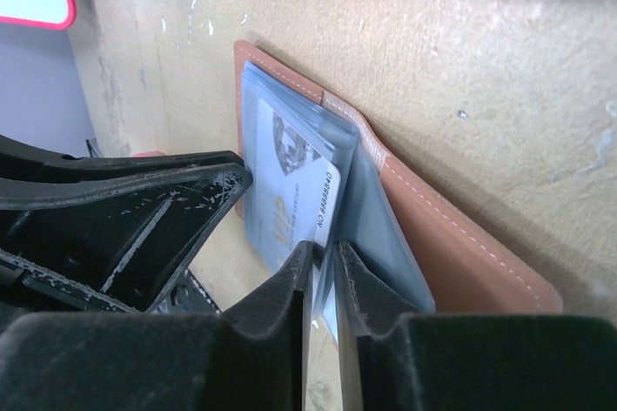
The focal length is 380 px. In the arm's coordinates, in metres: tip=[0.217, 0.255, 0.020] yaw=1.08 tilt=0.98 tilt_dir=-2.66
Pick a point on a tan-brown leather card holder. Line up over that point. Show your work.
Tan-brown leather card holder: at (482, 280)
Spot straight below the gripper: (323, 246)
Offset right in the image ≈ 0.062 m
Offset up in the image ≈ 0.015 m (as if seen from straight overhead; perspective puts the point's pixel below the landing spot)
Image right, in the arm's axes = (cos(yaw), sin(yaw)) = (cos(1.08), sin(1.08)) = (0.471, 0.882)
Image up, in the arm's axes = (-sin(yaw), cos(yaw)) = (-0.882, 0.471)
Move = offset right · image right + offset up · image up = 0.062 · (0.471, 0.882) + 0.015 · (-0.882, 0.471) = (0.016, 0.062) m
Goal = tip + move = (0.217, 0.255) + (0.016, 0.062) = (0.233, 0.317) m
Distance to move = √(0.016² + 0.062²) = 0.064 m
Lined up already (within 0.02 m)? 0.064 ≥ 0.02, so no
